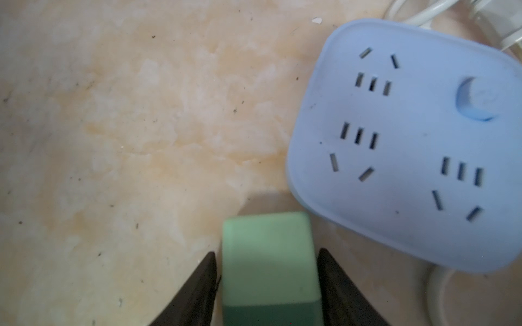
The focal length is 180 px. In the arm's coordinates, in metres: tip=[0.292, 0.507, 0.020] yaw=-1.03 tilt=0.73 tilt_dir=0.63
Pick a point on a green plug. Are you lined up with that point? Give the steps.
Green plug: pixel (270, 271)
Spot straight below the gripper: (262, 263)
Error right in the picture ≈ 0.005 m
Error up in the picture ≈ 0.003 m
Picture right, in the arm's axes = (cos(yaw), sin(yaw)) = (cos(-1.03), sin(-1.03)) = (0.515, -0.857)
Picture up, in the arm's axes = (-sin(yaw), cos(yaw)) = (0.857, 0.515)
Move = error right × picture right + error up × picture up = 0.005 × (0.515, -0.857) + 0.003 × (0.857, 0.515) = (0.005, -0.003) m
Target = tip + move = (0.292, 0.507) + (0.005, -0.003) = (0.297, 0.504) m
Distance to move = √(0.005² + (-0.003)²) = 0.006 m
Lined up (within 0.02 m)? 0.006 < 0.02, so yes
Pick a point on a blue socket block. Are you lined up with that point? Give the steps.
Blue socket block: pixel (409, 141)
Spot straight below the gripper: (262, 263)
Error right in the picture ≈ 0.065 m
Error up in the picture ≈ 0.051 m
Picture right, in the arm's axes = (cos(yaw), sin(yaw)) = (cos(-1.03), sin(-1.03)) = (0.515, -0.857)
Picture up, in the arm's axes = (-sin(yaw), cos(yaw)) = (0.857, 0.515)
Move = error right × picture right + error up × picture up = 0.065 × (0.515, -0.857) + 0.051 × (0.857, 0.515) = (0.077, -0.029) m
Target = tip + move = (0.292, 0.507) + (0.077, -0.029) = (0.369, 0.478) m
Distance to move = √(0.077² + (-0.029)²) = 0.082 m
Lined up (within 0.02 m)? 0.082 ≥ 0.02, so no
